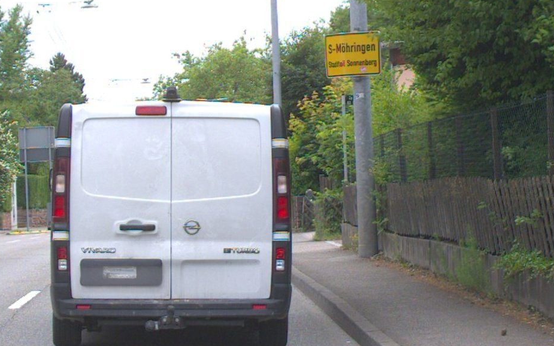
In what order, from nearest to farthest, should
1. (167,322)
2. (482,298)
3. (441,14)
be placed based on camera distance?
(167,322) < (482,298) < (441,14)

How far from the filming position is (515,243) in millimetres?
18609

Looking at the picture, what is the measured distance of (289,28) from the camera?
6157cm

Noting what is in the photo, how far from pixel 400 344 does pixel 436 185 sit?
29.9 ft

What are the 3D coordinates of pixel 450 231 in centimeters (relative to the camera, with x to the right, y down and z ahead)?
(197, 66, 2336)

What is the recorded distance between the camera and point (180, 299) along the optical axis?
48.8 ft

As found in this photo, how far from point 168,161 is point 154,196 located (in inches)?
10.8

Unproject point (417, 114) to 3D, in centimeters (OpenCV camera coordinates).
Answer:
(207, -86, 3045)

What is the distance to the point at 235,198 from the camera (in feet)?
49.0

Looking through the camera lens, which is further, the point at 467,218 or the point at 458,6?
the point at 467,218

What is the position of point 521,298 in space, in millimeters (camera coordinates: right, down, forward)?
(2141, 1092, 18077)

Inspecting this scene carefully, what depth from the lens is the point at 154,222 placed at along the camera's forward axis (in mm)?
14839

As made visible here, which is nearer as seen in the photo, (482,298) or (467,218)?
(482,298)

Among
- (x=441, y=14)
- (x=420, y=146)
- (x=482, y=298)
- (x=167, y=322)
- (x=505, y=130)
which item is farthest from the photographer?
(x=420, y=146)

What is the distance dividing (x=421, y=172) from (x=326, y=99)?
3595 centimetres

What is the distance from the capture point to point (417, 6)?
64.7ft

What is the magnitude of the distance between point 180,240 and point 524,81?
6.62m

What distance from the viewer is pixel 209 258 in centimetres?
1488

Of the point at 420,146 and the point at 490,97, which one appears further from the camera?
the point at 420,146

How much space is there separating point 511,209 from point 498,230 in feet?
3.35

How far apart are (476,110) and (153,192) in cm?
910

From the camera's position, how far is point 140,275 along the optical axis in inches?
583

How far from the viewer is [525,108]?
20247mm
